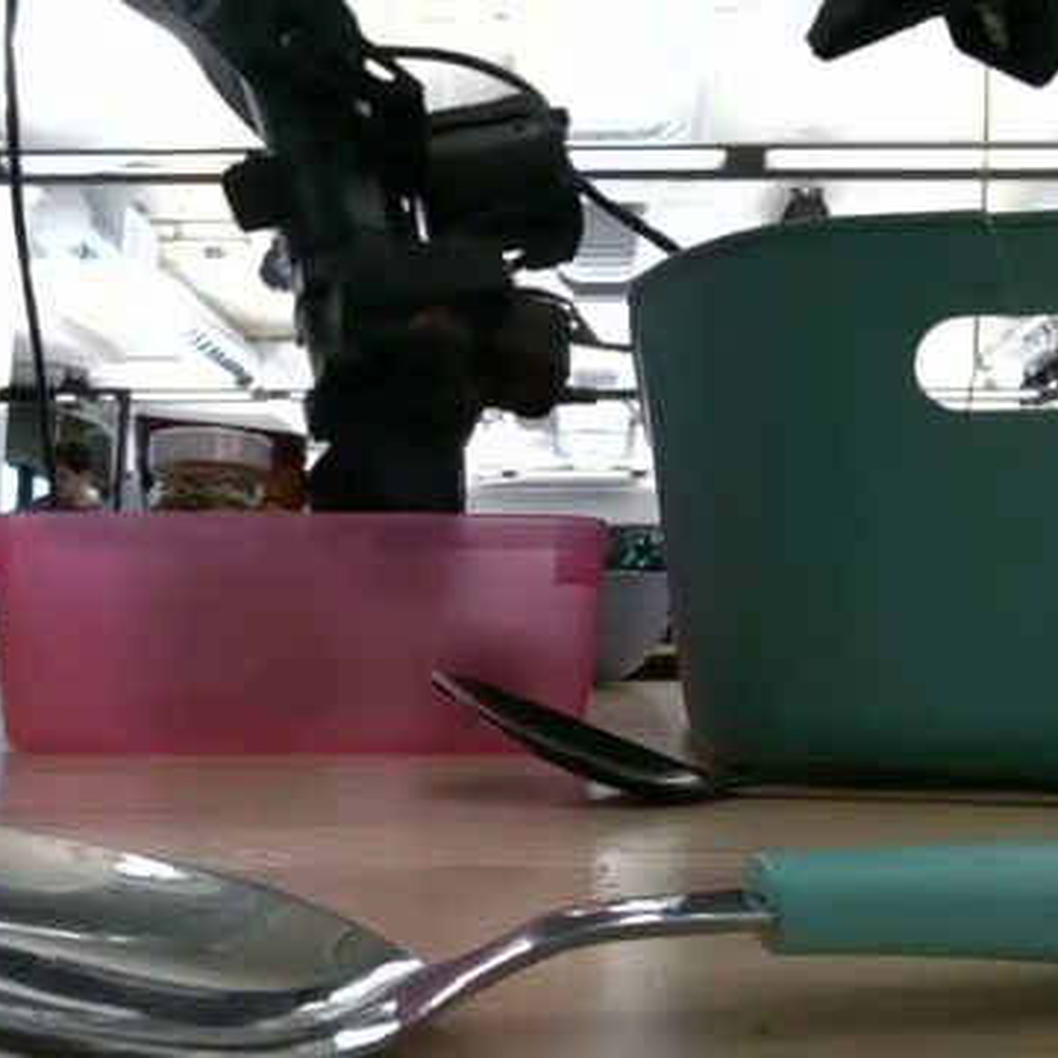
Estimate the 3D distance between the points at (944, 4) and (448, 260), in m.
0.252
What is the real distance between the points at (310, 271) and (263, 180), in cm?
6.7
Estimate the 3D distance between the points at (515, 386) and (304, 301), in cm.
9.6
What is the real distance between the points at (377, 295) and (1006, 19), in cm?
34.0
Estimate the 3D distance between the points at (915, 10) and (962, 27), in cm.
9.2
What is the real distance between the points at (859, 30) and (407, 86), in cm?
19.3
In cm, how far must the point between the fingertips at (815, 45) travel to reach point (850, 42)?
1.5
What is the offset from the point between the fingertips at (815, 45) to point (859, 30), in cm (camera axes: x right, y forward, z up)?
1.7, -0.8, 0.2
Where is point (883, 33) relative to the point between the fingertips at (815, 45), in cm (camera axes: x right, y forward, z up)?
2.8, -0.5, 0.3
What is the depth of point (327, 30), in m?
0.402
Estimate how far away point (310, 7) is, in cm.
40.2
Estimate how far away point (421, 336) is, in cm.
34.6
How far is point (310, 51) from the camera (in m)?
0.400
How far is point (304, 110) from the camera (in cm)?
41.0
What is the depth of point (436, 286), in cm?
31.4
